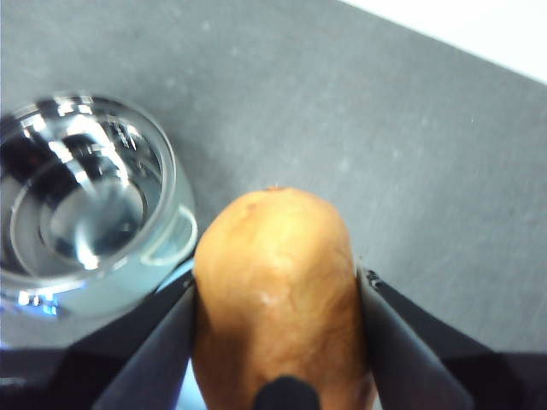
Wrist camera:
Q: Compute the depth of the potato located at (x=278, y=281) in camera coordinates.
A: 9.8 centimeters
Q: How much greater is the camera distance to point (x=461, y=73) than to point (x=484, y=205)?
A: 10.8 centimeters
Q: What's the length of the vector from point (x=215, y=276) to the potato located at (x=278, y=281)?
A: 2.0 centimeters
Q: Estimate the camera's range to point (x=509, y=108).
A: 65.3 centimeters
